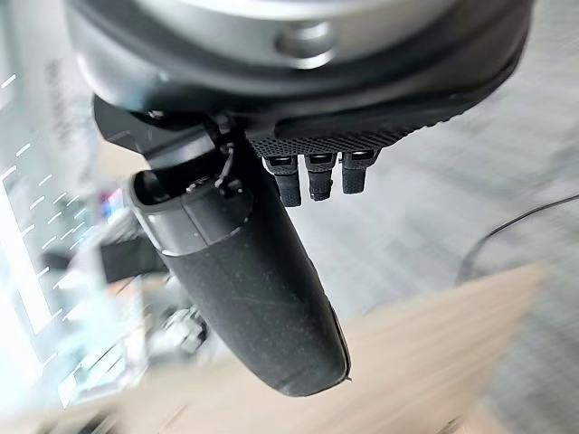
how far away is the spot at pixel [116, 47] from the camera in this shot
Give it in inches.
1.6 in
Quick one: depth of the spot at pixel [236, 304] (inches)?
2.5 in
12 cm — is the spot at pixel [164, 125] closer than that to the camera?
yes
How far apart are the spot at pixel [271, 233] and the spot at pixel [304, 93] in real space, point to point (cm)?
2.9 cm
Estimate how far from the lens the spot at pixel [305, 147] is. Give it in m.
0.076 m
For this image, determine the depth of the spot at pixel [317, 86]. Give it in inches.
1.9 in
